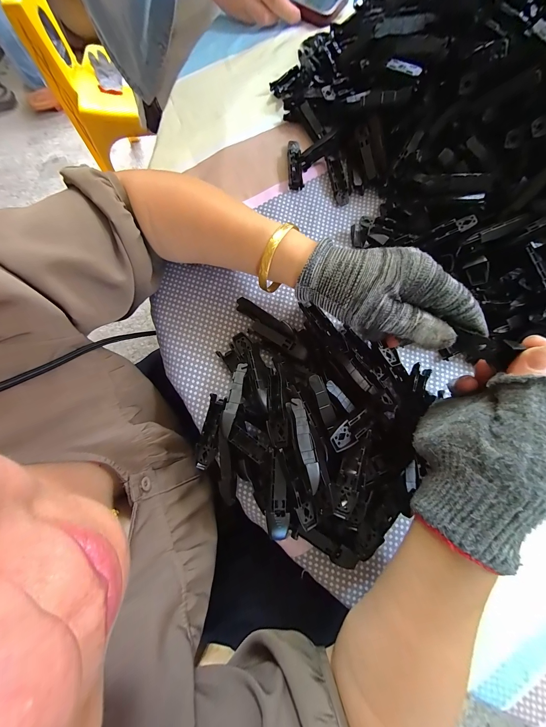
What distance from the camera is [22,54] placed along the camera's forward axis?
1414 millimetres

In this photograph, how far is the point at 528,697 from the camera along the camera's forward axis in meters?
0.225

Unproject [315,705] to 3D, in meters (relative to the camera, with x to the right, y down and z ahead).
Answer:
(0.029, 0.234, 0.185)

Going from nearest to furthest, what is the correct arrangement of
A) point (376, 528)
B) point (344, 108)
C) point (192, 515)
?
1. point (376, 528)
2. point (192, 515)
3. point (344, 108)

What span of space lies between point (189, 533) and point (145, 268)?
257 mm

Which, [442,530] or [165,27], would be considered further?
[165,27]

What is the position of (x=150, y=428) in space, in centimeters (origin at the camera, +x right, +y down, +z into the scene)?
(-12.1, 6.4, 26.8)

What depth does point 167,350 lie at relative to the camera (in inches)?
11.15

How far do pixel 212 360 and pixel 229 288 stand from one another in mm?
80

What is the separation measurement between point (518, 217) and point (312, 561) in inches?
14.76

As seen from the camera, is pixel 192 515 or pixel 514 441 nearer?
pixel 514 441

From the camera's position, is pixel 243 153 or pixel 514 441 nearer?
pixel 514 441

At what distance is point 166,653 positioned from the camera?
177 mm

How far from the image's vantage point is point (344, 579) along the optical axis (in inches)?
9.45

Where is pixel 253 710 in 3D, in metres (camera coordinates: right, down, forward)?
(-0.013, 0.225, 0.175)

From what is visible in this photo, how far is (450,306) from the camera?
18.0cm

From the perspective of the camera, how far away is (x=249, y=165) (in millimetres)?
323

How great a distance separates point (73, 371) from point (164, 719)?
0.225m

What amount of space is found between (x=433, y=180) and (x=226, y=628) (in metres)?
0.534

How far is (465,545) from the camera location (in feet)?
0.526

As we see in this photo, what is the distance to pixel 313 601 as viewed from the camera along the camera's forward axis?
0.286m

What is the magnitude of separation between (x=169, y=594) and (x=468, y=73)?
1.741 ft

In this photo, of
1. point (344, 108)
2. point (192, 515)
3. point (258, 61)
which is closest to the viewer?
point (192, 515)
